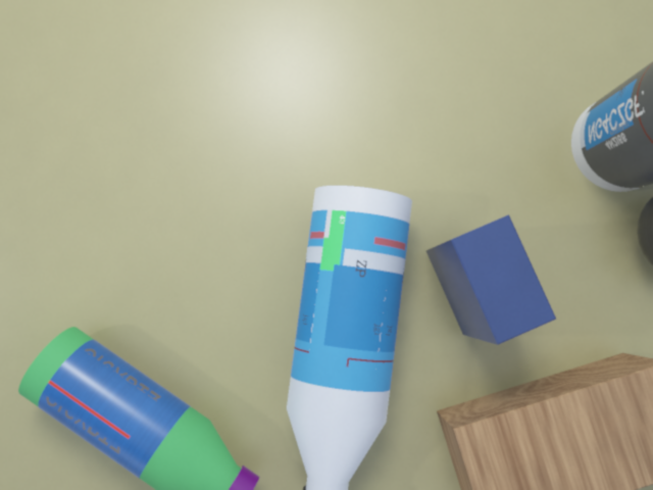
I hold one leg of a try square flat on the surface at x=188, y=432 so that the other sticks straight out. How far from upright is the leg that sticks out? Approx. 45°.
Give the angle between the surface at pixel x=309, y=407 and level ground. Approx. 33°.
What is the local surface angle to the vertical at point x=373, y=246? Approx. 74°.
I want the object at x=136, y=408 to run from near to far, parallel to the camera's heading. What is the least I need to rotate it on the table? Approx. 57°.
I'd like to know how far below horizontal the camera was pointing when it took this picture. Approx. 85°.
